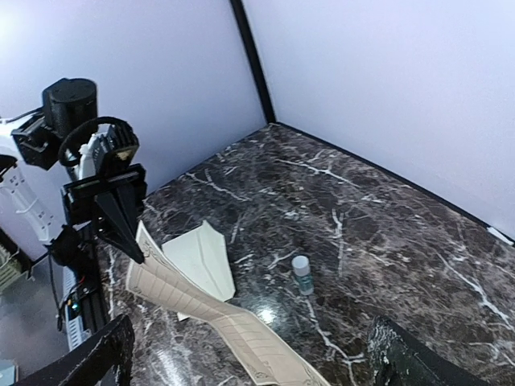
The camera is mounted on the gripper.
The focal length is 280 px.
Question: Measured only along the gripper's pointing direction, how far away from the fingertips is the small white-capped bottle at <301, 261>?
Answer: Close to 0.254 metres.

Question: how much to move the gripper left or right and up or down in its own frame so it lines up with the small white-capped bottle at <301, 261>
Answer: The gripper should go 0.075 metres right and 0.175 metres down.

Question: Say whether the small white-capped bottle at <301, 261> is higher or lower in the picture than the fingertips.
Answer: In the picture, the small white-capped bottle at <301, 261> appears higher than the fingertips.

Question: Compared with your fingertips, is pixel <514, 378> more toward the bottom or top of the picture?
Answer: Pixel <514, 378> is closer to the bottom edge than the fingertips.

